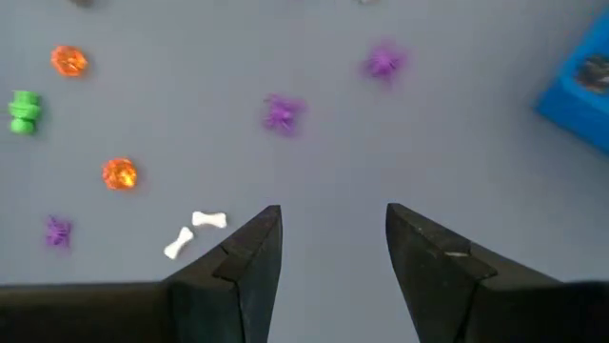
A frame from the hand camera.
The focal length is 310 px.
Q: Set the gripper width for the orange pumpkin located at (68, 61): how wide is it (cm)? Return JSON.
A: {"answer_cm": 2.7}
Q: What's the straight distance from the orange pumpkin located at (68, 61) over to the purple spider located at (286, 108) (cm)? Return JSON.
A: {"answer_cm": 18.5}
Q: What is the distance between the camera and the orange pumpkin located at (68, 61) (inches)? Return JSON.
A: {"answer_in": 9.7}
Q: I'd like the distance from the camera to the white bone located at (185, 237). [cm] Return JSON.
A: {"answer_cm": 22.4}
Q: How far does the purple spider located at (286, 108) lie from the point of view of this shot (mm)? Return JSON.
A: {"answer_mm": 215}
